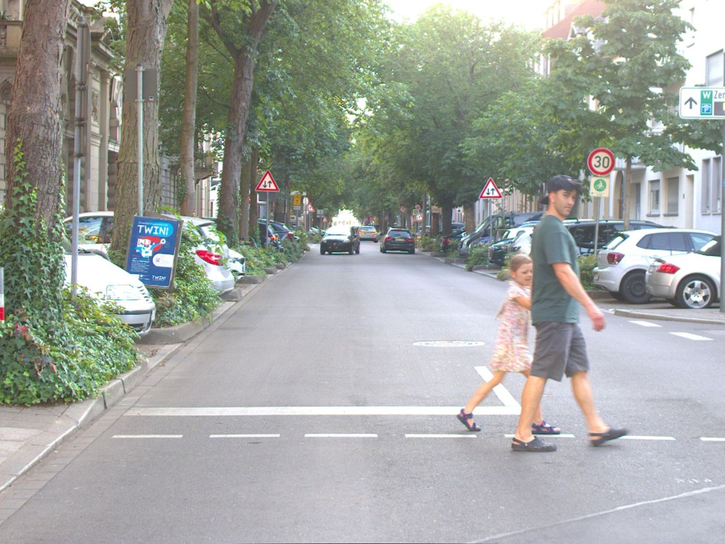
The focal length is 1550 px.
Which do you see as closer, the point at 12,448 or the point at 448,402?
the point at 12,448

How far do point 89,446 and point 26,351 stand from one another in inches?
65.7

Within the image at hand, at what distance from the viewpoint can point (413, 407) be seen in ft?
40.6

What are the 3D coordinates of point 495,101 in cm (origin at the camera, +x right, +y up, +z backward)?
(569, 723, -6631)

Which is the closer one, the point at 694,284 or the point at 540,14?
the point at 694,284

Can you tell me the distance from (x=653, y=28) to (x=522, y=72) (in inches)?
1351

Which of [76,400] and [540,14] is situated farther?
[540,14]

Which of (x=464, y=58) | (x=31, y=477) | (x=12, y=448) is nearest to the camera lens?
(x=31, y=477)

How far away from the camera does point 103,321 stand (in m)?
13.9

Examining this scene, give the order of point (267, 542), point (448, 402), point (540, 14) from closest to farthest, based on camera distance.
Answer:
point (267, 542)
point (448, 402)
point (540, 14)

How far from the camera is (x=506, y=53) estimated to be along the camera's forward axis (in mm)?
65089

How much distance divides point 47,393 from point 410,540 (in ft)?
16.6

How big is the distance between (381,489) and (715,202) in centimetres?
4218

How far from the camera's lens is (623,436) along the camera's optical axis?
10.8m

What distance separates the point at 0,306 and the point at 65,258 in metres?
0.67

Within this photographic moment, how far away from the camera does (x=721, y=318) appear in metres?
23.8

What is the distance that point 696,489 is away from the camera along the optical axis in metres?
8.94

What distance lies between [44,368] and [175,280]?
25.8 feet

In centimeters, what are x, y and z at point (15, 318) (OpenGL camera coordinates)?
(-265, -36, -1185)

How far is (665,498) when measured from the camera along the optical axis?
8545 mm

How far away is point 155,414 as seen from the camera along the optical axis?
12.1m

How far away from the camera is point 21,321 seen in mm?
12579

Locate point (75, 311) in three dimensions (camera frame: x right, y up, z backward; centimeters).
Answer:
(-247, -34, -1336)
